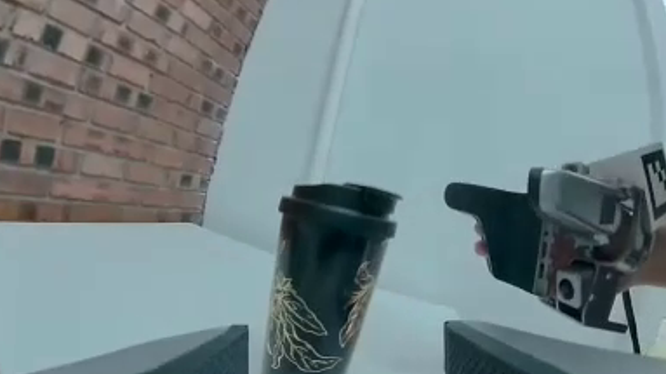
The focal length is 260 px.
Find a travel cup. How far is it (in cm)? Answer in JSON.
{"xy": [322, 319], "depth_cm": 15.9}
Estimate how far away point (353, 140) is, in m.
0.68
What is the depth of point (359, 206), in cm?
15.9
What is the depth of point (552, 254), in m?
0.19
